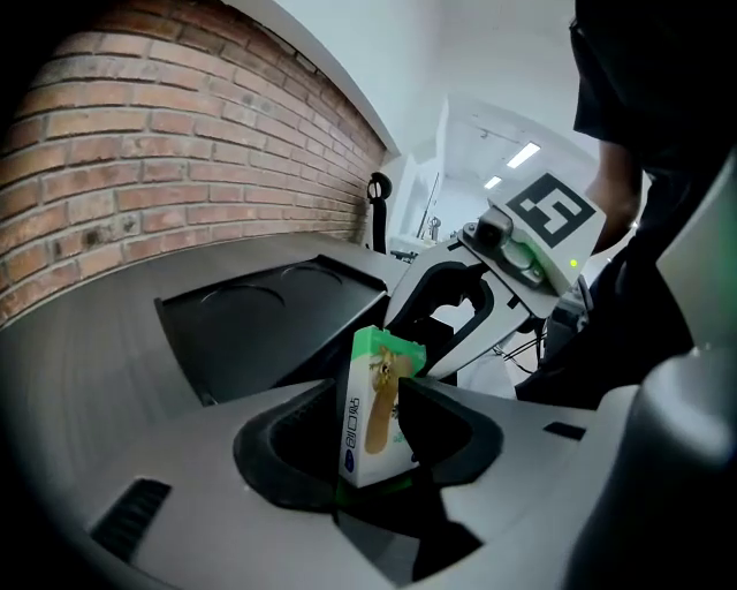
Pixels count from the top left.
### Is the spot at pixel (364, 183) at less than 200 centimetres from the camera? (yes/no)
Yes

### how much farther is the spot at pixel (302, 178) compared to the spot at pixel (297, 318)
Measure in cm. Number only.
46.8

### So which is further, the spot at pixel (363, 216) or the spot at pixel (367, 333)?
spot at pixel (363, 216)

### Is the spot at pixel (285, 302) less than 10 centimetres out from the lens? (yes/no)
No

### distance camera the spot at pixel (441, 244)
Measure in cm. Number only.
15.5

